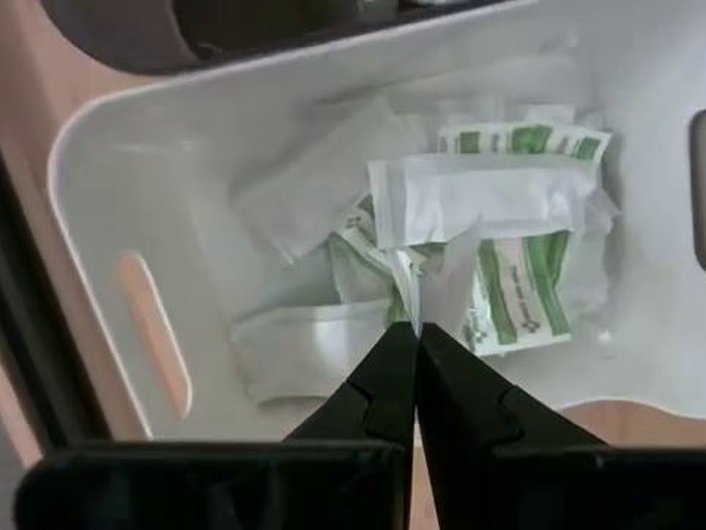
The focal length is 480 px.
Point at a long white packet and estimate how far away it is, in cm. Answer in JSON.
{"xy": [297, 203], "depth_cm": 19.0}
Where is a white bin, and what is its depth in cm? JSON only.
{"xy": [677, 56], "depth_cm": 15.1}
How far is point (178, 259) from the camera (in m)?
0.179
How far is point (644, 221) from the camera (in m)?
0.195
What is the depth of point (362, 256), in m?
0.188
